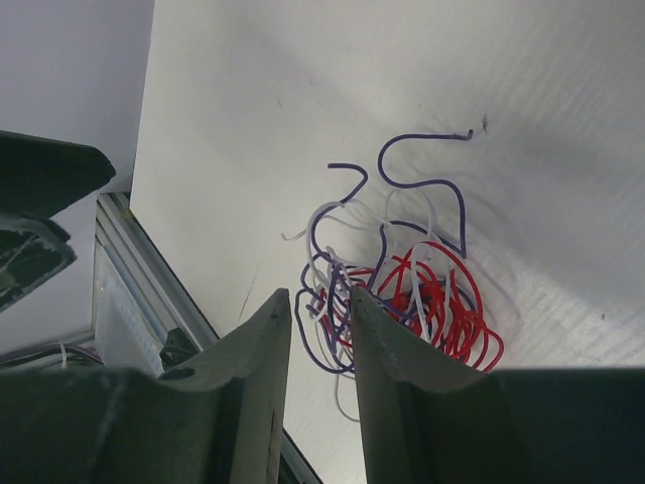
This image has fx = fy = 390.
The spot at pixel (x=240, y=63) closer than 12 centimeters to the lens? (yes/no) no
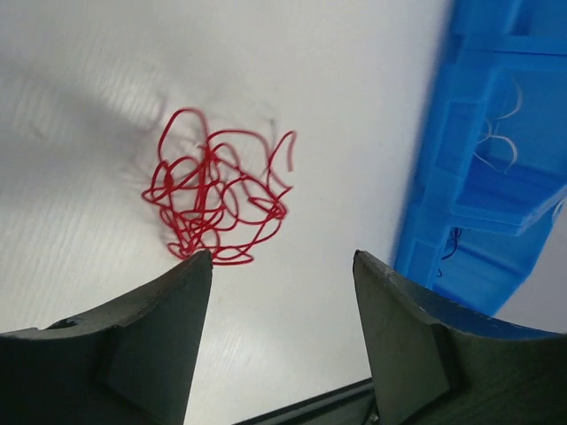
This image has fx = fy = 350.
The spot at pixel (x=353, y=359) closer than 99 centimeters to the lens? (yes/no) yes
